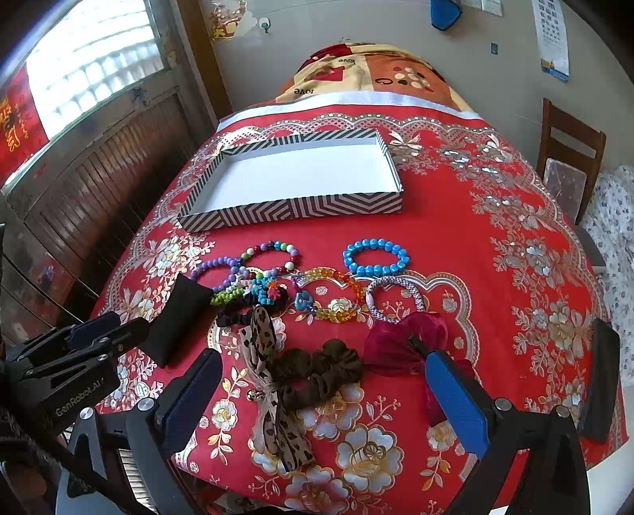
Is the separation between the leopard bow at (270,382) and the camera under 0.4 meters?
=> yes
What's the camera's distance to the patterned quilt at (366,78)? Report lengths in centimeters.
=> 54.5 centimeters
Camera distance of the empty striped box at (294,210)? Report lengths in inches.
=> 12.6 inches
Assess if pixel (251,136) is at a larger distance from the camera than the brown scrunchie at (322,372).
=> yes
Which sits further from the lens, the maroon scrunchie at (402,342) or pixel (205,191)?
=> pixel (205,191)
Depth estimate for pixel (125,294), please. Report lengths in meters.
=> 0.308 meters
